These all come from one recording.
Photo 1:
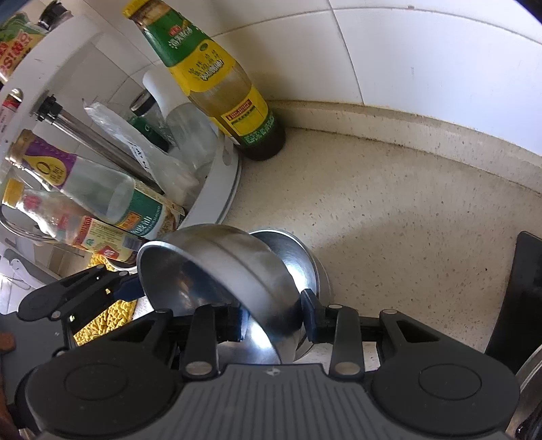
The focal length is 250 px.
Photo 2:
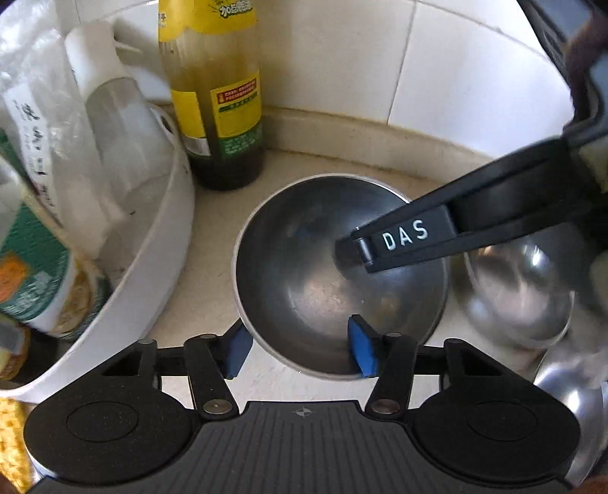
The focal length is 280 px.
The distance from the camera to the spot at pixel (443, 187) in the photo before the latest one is 221 mm.
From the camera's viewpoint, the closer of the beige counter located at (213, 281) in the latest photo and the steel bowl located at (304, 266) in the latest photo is the steel bowl.
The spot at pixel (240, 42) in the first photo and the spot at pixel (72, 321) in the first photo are 309 mm apart.
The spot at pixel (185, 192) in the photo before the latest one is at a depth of 316 mm.
